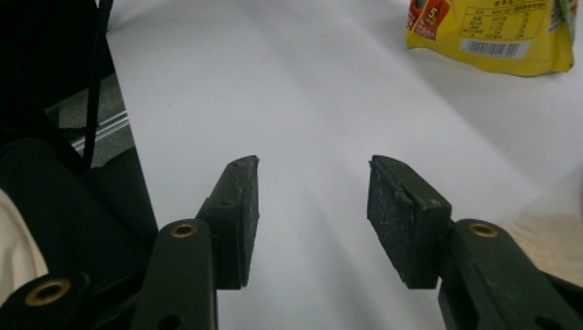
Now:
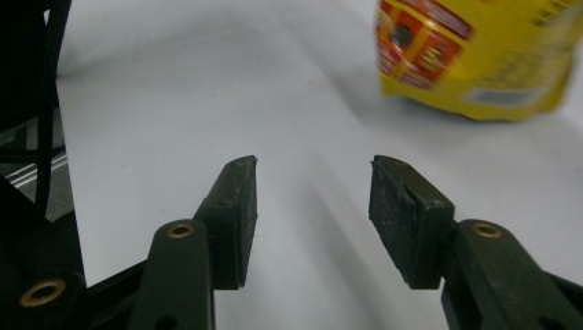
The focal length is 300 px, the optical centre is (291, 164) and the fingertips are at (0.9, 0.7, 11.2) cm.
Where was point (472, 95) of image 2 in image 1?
[463, 45]
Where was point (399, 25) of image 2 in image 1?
out of view
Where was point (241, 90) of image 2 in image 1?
[268, 40]
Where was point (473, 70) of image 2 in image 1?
[455, 23]
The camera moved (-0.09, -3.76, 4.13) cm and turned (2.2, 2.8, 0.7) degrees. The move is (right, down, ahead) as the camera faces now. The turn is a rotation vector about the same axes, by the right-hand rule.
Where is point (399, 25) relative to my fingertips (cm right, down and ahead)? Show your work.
Match in image 1: out of view, so can't triangulate
Depth ≈ 13.9 cm
Right of the camera = (x - centre x) * depth / focal length = (399 - 291) * 13.9 / 300 = 5.0 cm
Down from the camera = (y - centre y) * depth / focal length = (25 - 164) * 13.9 / 300 = -6.4 cm
Offset = (right, down, depth) - fingertips = (5.0, -6.4, 13.9) - (0.9, 0.7, 11.2) = (4.1, -7.1, 2.7) cm
Between the fingers? no
